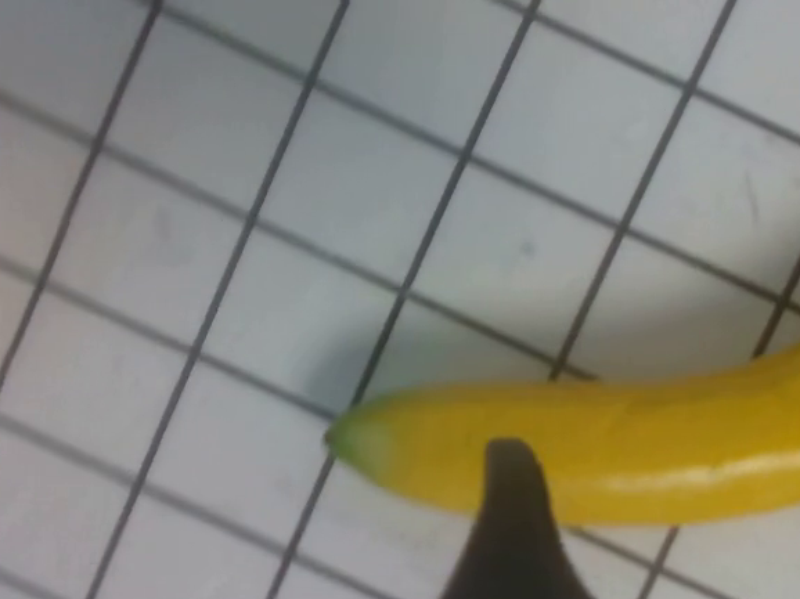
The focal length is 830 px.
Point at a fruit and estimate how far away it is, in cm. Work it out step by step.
Location: (739, 441)
Endpoints: (585, 384), (608, 523)
Size in the image = sqrt((608 - 585)**2 + (523 - 384)**2) = 141 px
Actual size ~ 3.3 cm
Depth = focal length * actual size / size in the image = 830 * 3.3 / 141 = 19.4 cm
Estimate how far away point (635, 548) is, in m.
0.23
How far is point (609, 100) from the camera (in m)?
0.22
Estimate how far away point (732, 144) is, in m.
0.22
